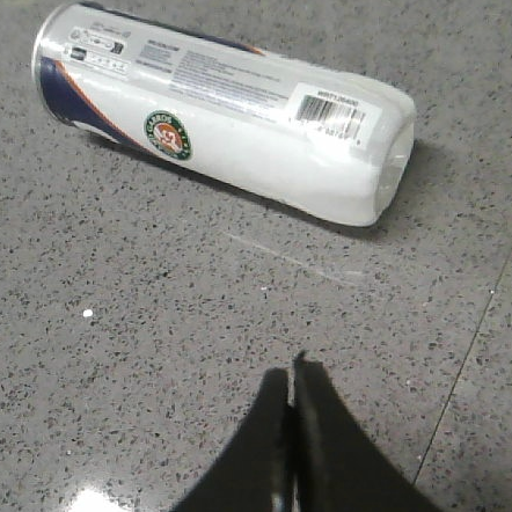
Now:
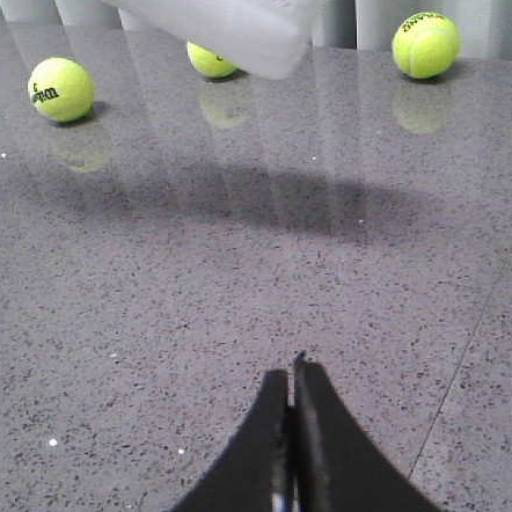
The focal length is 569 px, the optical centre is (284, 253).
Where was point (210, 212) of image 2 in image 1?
hidden
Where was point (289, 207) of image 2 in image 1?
hidden
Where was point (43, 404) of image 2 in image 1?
[18, 378]
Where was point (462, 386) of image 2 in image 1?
[479, 360]
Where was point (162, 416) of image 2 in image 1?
[150, 395]
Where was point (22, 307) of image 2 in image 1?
out of view
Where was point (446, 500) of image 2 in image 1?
[455, 503]
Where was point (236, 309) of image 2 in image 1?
[222, 252]
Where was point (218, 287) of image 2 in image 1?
[199, 220]
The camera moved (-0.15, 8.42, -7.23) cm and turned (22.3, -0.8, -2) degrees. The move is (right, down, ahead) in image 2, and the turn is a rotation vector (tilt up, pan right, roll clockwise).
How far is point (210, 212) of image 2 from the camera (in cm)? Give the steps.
In image 1: hidden, so can't triangulate
Depth by eye ≈ 46.7 cm
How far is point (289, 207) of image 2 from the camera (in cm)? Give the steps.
In image 1: hidden, so can't triangulate
Depth by eye ≈ 45.9 cm
